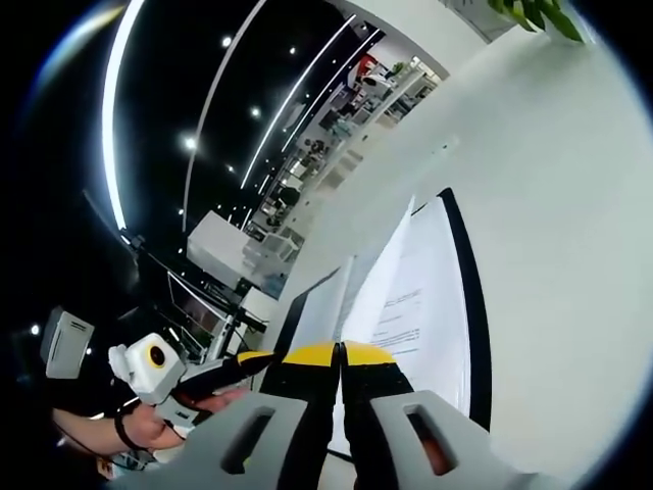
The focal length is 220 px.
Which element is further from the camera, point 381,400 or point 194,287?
point 194,287

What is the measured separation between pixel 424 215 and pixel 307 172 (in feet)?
16.831

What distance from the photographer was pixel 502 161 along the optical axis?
0.184 metres

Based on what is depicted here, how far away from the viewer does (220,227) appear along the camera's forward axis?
445.6 centimetres

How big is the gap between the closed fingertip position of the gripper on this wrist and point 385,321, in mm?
105

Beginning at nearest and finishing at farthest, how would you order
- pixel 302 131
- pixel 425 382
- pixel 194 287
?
pixel 425 382 → pixel 194 287 → pixel 302 131

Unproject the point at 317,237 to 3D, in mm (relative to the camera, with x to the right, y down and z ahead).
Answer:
(-62, -46, 796)

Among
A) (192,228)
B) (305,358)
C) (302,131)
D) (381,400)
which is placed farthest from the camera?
(302,131)

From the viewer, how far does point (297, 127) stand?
190.27 inches

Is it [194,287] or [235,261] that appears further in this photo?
[235,261]

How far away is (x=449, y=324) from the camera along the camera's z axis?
146mm

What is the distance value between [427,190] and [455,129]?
0.171m

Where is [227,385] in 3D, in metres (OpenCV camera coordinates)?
(-0.130, 0.164, 0.200)

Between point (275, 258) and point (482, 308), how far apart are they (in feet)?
12.150

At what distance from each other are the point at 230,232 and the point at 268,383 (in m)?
5.016

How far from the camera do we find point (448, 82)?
53.7 centimetres

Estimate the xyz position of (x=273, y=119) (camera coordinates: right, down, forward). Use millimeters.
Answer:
(-1394, -2982, 4177)

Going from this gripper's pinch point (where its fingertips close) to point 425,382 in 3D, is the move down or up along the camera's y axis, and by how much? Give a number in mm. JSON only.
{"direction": "down", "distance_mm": 36}

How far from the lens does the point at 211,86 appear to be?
5.925 feet

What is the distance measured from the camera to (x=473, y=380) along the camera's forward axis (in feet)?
0.342

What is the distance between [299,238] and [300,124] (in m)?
3.392

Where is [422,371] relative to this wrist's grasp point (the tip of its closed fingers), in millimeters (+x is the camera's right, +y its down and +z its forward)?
(64, 31, 12)

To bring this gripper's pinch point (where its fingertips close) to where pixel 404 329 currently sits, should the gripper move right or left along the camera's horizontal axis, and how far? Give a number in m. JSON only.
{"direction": "right", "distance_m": 0.062}

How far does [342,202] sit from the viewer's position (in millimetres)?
786

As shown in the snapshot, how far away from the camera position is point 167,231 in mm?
3368

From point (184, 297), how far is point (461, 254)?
0.786m

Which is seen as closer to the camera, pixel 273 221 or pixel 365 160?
pixel 365 160
